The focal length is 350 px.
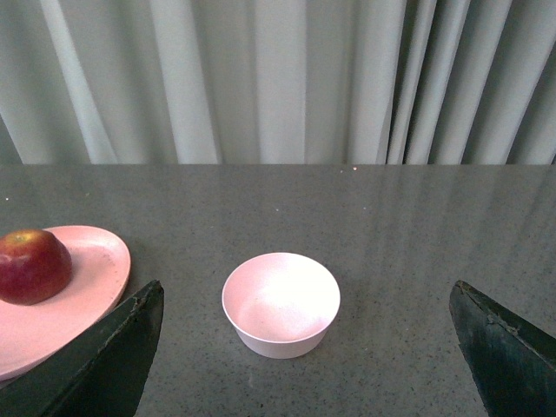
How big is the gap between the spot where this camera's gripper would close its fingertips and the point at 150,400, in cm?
28.8

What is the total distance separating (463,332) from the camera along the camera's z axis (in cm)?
9.3

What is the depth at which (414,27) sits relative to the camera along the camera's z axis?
551 mm

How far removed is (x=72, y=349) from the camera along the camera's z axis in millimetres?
70

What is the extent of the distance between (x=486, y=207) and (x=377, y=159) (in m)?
0.215

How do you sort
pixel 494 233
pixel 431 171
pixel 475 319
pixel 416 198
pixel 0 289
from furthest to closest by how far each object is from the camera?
pixel 431 171 > pixel 416 198 > pixel 494 233 > pixel 0 289 > pixel 475 319

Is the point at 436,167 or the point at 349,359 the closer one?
the point at 349,359

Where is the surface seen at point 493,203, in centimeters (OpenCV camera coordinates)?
(37.2, -1.5, 59.5)

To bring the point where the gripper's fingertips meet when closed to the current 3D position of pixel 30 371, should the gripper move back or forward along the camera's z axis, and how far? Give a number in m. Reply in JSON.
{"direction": "back", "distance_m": 0.035}

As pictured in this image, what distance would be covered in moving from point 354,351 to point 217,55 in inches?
21.64

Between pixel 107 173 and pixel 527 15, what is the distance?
2.623ft

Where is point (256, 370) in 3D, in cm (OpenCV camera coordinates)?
(-2.1, 15.5, 33.8)

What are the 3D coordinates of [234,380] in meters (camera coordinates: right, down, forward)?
(-0.042, 0.160, 0.329)

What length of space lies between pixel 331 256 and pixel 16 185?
610 mm

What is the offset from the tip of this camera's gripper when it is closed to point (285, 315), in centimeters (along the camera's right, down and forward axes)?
(0.0, 9.5, 29.4)

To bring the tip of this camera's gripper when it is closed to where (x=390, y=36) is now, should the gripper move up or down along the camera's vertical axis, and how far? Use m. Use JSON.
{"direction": "up", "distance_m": 0.306}

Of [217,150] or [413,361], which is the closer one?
[413,361]

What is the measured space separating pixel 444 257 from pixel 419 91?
1.048 feet

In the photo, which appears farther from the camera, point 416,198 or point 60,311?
point 416,198

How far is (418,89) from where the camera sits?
623mm

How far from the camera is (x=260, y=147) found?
0.724 m

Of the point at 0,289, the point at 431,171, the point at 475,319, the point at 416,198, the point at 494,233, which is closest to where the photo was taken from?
the point at 475,319

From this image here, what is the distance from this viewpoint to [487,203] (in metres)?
0.595

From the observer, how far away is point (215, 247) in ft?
1.635

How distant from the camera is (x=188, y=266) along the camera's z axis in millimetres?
464

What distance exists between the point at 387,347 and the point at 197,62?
55.0cm

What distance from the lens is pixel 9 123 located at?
0.683m
